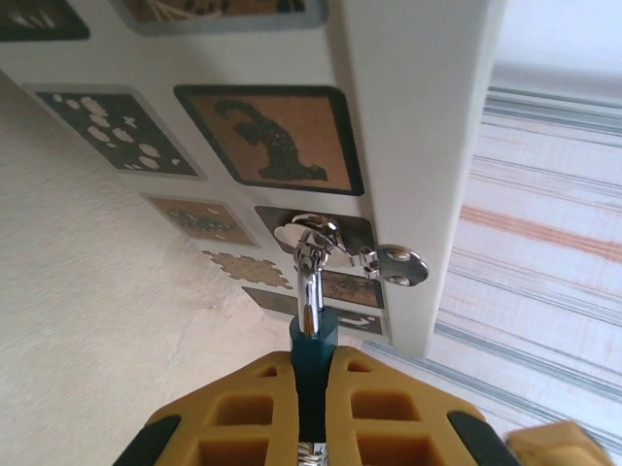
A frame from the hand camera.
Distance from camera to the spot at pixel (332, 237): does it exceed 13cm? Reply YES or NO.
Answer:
NO
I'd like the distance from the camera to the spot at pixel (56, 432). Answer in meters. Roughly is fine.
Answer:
Approximately 0.14m.
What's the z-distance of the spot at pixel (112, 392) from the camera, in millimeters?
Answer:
About 160mm.
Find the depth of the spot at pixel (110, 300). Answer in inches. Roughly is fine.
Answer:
I'd say 6in.
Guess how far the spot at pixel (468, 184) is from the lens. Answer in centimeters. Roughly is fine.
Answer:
About 75cm from the camera.
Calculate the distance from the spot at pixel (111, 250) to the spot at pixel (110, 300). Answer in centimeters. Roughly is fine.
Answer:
My estimate is 2cm.
